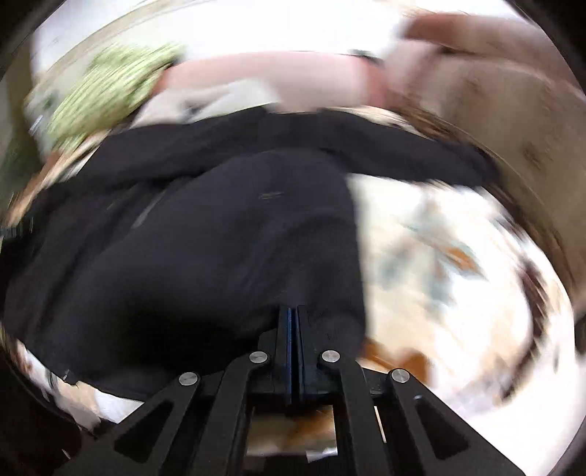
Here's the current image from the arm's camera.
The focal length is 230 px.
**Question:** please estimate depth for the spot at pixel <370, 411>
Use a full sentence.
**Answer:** In camera coordinates, the spot at pixel <370, 411> has a depth of 1.9 inches.

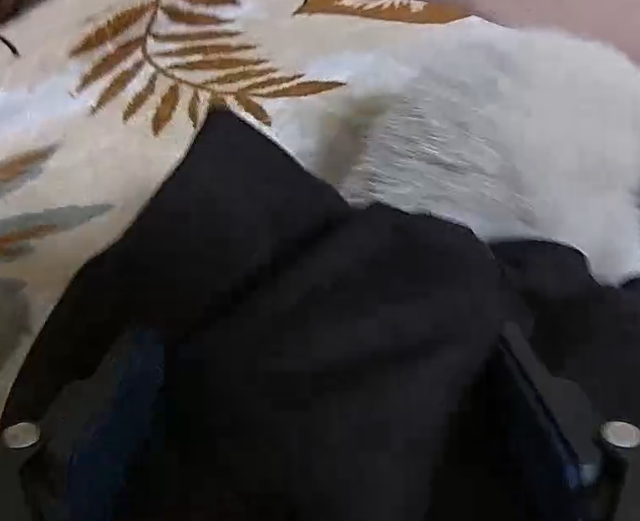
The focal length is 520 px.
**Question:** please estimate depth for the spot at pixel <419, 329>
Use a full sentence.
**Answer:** In camera coordinates, the spot at pixel <419, 329> has a depth of 4.2 inches.

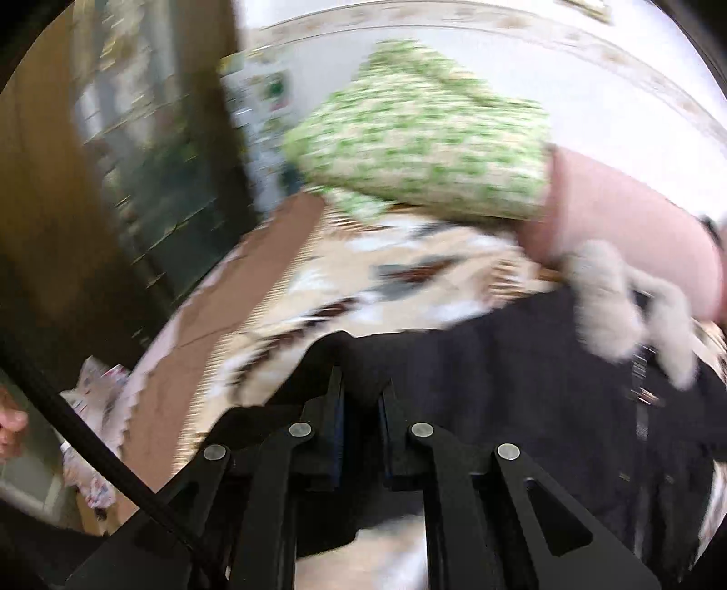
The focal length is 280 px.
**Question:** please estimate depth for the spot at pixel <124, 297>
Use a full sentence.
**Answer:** In camera coordinates, the spot at pixel <124, 297> has a depth of 22.3 inches.

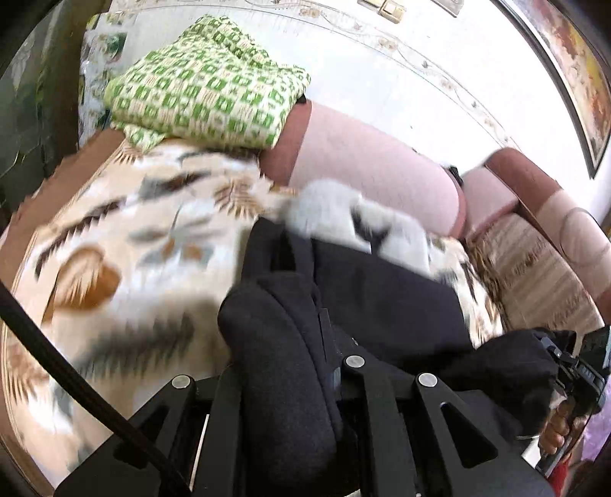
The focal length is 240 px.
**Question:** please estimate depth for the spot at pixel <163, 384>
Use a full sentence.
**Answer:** In camera coordinates, the spot at pixel <163, 384> has a depth of 7.6 inches.

